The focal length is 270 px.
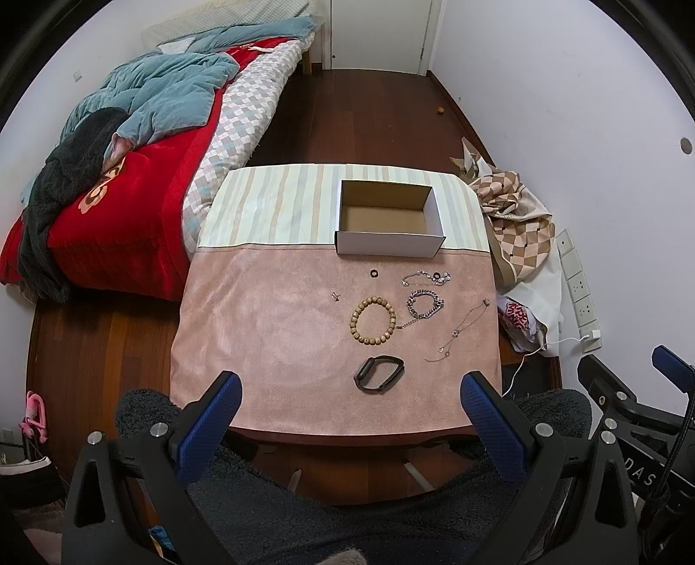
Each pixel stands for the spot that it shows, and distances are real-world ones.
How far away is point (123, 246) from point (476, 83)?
6.202 ft

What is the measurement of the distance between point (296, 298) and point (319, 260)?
0.08 metres

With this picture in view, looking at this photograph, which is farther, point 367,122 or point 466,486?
point 367,122

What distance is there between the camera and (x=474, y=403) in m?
0.10

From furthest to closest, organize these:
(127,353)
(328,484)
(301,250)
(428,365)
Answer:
(127,353), (328,484), (301,250), (428,365)

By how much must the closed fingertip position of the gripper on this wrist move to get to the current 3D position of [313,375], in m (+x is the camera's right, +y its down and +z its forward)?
(-0.055, 0.087, 0.260)

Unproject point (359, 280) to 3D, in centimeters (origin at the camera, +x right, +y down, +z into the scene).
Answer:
(1.8, -2.5, 45.3)

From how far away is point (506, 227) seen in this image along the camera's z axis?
840mm

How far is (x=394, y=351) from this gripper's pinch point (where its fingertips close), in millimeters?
293

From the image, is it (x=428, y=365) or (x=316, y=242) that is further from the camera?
(x=316, y=242)

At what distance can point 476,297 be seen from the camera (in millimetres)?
450

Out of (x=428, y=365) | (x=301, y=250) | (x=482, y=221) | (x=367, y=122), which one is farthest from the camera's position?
(x=367, y=122)

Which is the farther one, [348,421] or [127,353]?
[127,353]

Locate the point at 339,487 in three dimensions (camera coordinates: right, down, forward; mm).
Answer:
(-33, 598, 671)

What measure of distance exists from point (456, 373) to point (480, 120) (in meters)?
1.54

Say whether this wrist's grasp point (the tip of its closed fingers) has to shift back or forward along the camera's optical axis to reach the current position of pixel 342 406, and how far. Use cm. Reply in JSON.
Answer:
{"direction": "forward", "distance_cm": 24.3}

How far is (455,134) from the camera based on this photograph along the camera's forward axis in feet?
4.49

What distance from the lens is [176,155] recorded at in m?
0.51

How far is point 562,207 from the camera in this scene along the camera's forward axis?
2.357ft

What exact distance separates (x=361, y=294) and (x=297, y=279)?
111 mm

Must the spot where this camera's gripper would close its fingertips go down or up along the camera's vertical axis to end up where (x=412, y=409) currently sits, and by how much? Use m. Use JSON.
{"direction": "down", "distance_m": 0.140}

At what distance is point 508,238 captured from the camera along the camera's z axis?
0.81 metres

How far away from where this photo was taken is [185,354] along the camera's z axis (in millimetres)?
386

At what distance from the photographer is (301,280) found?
449 millimetres

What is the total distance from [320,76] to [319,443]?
2435mm

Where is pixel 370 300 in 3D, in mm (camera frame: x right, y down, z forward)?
(35, 8, 435)

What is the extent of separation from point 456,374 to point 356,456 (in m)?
0.51
